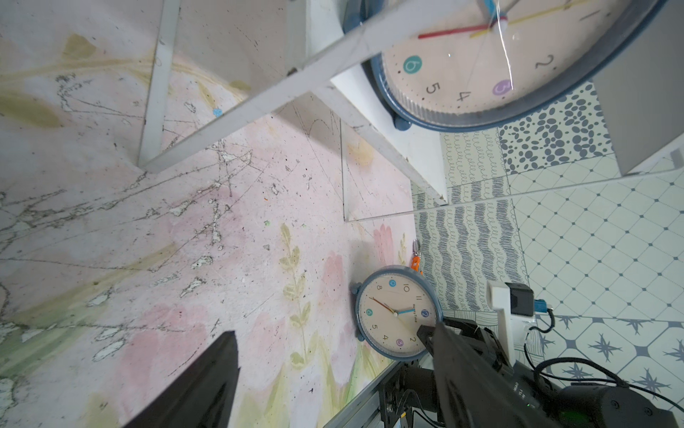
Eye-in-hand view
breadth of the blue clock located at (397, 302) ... 10.6 cm.
